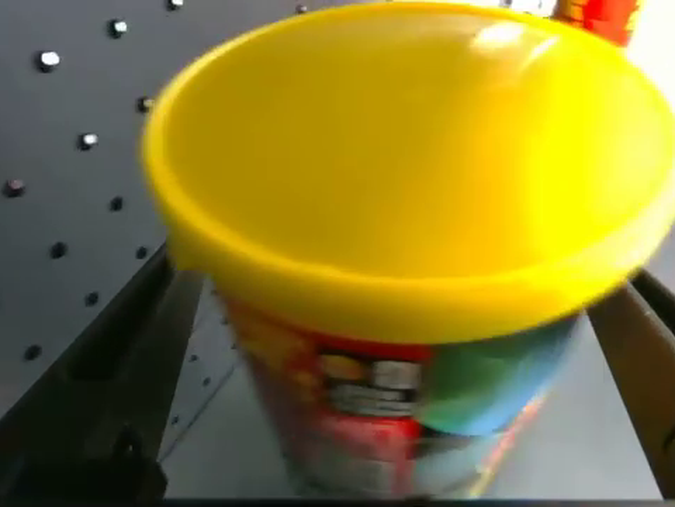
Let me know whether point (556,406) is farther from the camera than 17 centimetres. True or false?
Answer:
True.
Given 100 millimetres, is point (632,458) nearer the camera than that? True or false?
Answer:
False.
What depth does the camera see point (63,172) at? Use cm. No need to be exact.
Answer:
14 centimetres.
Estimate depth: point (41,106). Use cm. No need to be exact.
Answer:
That's 13 centimetres.
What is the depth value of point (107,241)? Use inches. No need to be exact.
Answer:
Point (107,241) sits about 6 inches away.
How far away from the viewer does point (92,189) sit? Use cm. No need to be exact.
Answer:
Roughly 15 centimetres.
